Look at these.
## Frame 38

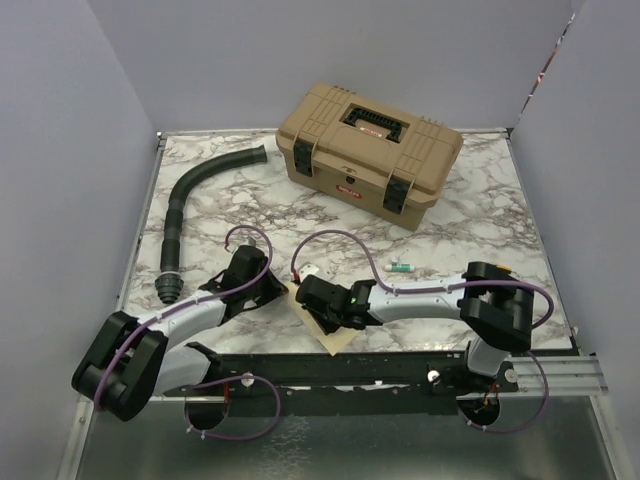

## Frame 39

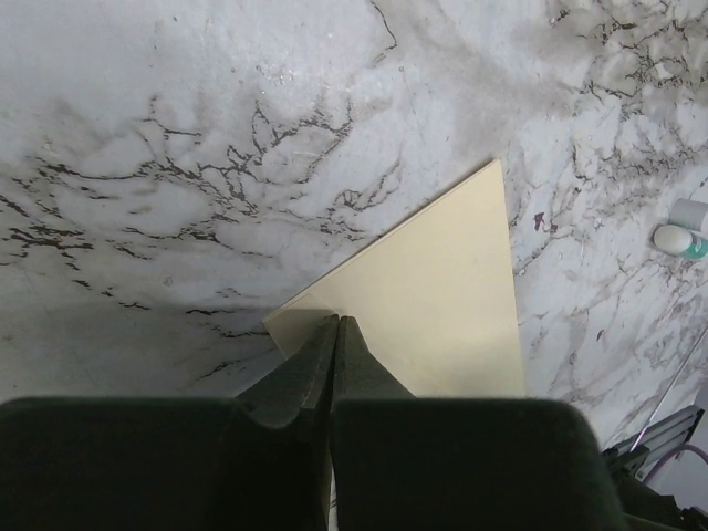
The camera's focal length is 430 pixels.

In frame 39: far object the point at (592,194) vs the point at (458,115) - the point at (592,194)
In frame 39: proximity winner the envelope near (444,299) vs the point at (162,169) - the point at (162,169)
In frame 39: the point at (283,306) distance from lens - 0.14 m
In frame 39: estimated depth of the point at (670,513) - 0.42 m
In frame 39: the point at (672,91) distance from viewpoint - 0.24 m
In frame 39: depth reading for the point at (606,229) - 0.26 m
